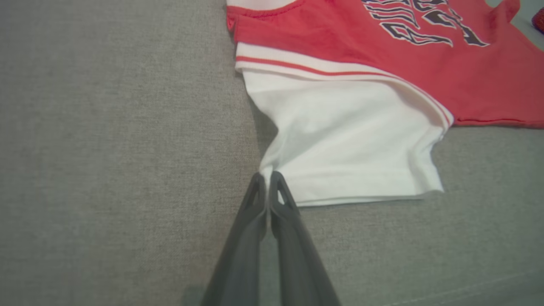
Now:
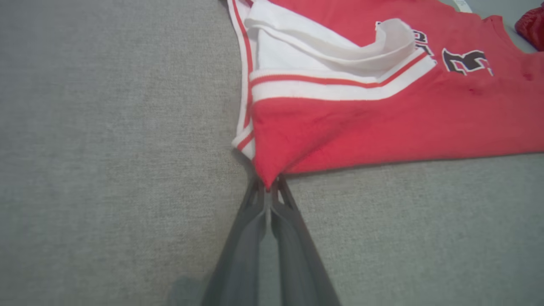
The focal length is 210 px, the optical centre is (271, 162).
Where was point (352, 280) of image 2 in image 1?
[345, 207]
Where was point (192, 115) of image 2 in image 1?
[211, 62]
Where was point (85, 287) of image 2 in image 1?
[114, 183]
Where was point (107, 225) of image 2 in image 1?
[136, 137]
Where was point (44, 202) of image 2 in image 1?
[86, 116]
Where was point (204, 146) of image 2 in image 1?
[220, 86]
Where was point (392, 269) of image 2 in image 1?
[384, 204]
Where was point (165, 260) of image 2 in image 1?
[182, 170]
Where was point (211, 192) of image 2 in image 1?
[224, 121]
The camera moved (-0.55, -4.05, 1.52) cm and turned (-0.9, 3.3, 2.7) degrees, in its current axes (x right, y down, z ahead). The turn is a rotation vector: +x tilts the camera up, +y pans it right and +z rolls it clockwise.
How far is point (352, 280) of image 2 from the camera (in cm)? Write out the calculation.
Same point in image 1: (345, 207)
Lens distortion: small
With the camera's turn undone = (345, 207) rotated by (0.9, -3.3, -2.7) degrees = (333, 200)
Disparity in y = 200 - 280 = -80 px
Pixels from centre = 200 - 162 = 38 px
Depth = (focal length × move down - pixels from centre × move ahead) / disparity = (210 × (-4.05) - 38 × 1.52) / (-80) = (-850.5 - 57.76) / (-80) = -908.26 / (-80) = 11.4 cm
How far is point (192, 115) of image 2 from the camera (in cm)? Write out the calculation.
Same point in image 1: (211, 62)
Lens distortion: small
With the camera's turn undone = (211, 62) rotated by (0.9, -3.3, -2.7) degrees = (192, 59)
Disparity in y = 59 - 115 = -56 px
Pixels from centre = 59 - 162 = -103 px
Depth = (focal length × move down - pixels from centre × move ahead) / disparity = (210 × (-4.05) - (-103) × 1.52) / (-56) = (-850.5 - (-156.56)) / (-56) = -693.94 / (-56) = 12.4 cm
